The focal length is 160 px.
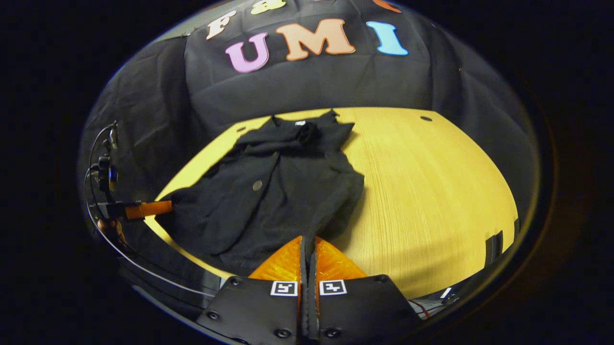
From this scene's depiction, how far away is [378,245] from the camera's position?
16.2 centimetres

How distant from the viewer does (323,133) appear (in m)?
0.363

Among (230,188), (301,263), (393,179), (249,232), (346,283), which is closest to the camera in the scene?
(346,283)

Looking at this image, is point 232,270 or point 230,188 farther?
point 230,188

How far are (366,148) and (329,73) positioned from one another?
59.1 cm

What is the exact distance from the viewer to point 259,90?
0.722 metres

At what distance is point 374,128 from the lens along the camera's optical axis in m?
0.421

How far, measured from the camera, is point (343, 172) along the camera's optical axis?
0.849 feet

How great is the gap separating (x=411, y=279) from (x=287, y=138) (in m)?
0.368

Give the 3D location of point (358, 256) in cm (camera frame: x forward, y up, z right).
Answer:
(15.8, -9.0, 6.2)

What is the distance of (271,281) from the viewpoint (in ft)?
0.235

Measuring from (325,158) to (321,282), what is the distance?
272 millimetres

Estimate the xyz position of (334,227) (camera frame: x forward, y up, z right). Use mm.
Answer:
(176, -52, 36)

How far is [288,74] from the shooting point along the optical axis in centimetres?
62.7

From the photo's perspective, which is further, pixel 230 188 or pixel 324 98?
pixel 324 98

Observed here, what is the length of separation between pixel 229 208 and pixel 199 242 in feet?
0.275

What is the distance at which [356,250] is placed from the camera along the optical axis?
0.164m

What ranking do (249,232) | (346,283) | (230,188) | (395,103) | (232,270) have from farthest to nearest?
1. (395,103)
2. (230,188)
3. (249,232)
4. (232,270)
5. (346,283)

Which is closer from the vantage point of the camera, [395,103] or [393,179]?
[393,179]

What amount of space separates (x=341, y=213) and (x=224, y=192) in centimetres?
22.2

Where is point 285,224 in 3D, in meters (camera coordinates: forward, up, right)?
(0.204, -0.056, -0.024)

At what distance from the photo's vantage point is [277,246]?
16.7 cm

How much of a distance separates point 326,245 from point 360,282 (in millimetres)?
62
